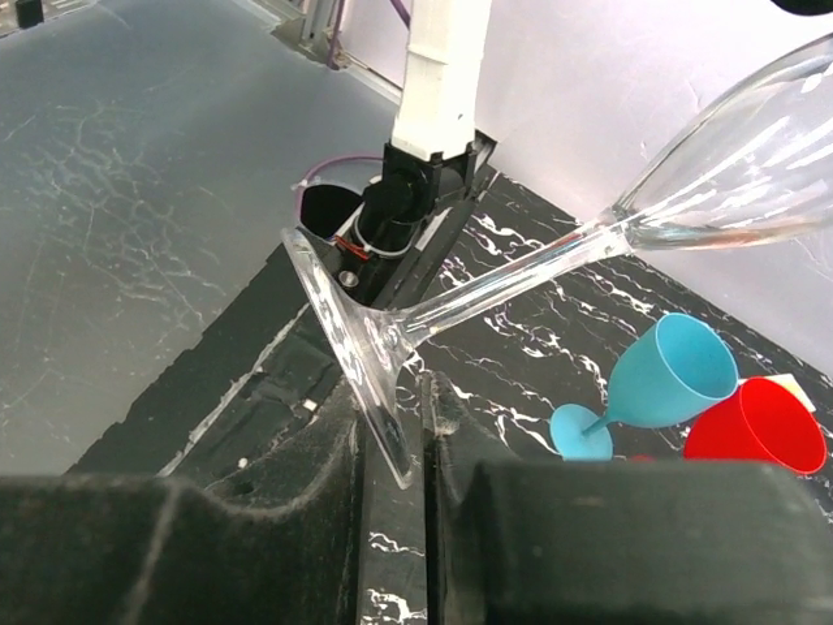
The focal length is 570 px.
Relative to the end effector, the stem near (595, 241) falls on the right.
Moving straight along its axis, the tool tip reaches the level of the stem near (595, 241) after 3.2 centimeters.
